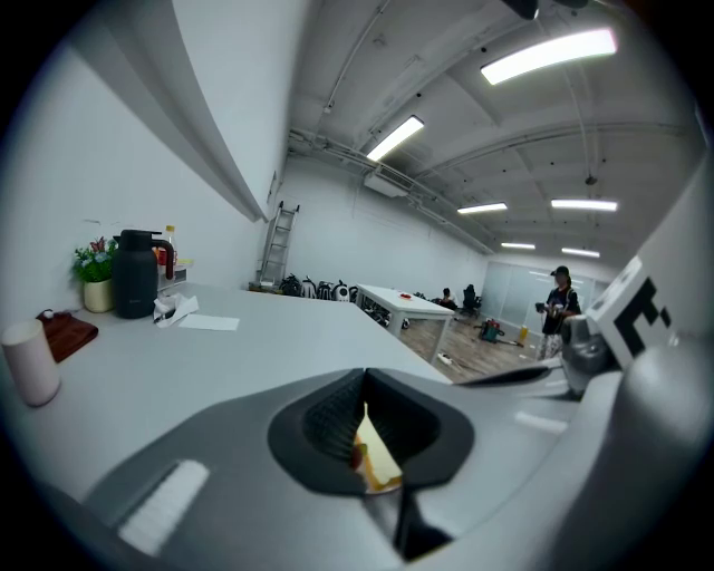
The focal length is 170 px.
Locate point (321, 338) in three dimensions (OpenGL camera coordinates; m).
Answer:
(-0.101, -0.144, -0.444)

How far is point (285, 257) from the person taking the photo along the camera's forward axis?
296.4 cm

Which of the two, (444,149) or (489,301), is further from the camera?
(489,301)

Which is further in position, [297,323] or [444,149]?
[444,149]

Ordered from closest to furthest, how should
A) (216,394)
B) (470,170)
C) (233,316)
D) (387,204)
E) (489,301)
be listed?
(216,394)
(233,316)
(470,170)
(387,204)
(489,301)

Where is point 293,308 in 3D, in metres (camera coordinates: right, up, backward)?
(-0.251, -0.087, -0.626)

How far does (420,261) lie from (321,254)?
2.526 m

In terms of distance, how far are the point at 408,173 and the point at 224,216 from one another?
3535 millimetres

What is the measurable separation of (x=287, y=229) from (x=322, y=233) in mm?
685

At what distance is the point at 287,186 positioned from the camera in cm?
275.4

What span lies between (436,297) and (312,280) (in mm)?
3556

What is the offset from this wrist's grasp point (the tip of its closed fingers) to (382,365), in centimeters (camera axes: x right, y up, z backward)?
(4.8, -13.5, -26.7)

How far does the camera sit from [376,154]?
210.2 cm

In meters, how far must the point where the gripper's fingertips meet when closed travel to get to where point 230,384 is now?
0.250

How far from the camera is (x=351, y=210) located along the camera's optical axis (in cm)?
332.7

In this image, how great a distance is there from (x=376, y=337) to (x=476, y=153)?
3238 mm

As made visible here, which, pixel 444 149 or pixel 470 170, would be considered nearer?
pixel 444 149

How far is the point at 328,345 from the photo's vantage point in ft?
1.367

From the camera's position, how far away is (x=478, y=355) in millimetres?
2228

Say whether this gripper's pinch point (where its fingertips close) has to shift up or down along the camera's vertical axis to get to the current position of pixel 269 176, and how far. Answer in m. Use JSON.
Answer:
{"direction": "up", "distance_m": 1.445}

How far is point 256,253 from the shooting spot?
2.546 m

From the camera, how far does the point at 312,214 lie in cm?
303.8

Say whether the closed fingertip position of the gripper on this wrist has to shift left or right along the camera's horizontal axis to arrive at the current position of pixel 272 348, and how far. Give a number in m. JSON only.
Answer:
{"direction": "left", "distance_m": 0.199}

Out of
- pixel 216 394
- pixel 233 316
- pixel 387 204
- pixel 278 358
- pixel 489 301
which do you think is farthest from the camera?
pixel 489 301

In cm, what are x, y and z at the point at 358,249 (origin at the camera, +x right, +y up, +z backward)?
(-0.1, 78.4, -352.0)

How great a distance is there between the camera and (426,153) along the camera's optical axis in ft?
7.822

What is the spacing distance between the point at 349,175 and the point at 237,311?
3.636 meters
